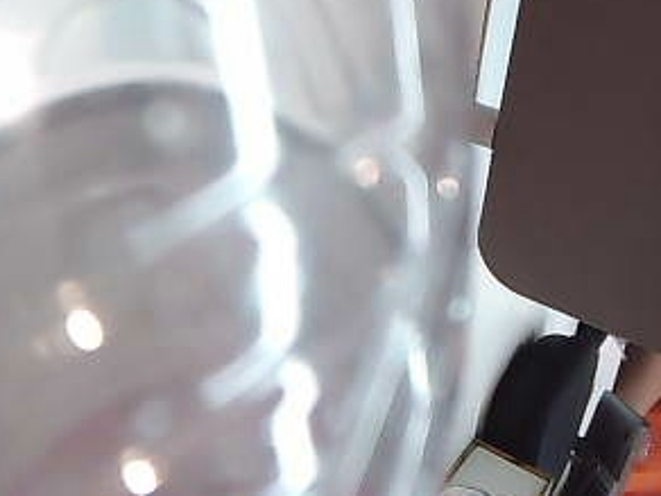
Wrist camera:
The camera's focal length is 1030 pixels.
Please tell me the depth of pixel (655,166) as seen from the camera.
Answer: 55.0 cm
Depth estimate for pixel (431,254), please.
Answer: 60.2 cm
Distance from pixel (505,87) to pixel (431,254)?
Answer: 10.4 cm
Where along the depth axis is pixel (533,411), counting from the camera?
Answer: 93.0 cm
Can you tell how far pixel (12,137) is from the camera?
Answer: 26.1 cm
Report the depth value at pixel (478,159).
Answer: 64.5 cm
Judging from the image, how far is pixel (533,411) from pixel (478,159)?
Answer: 35.6 cm
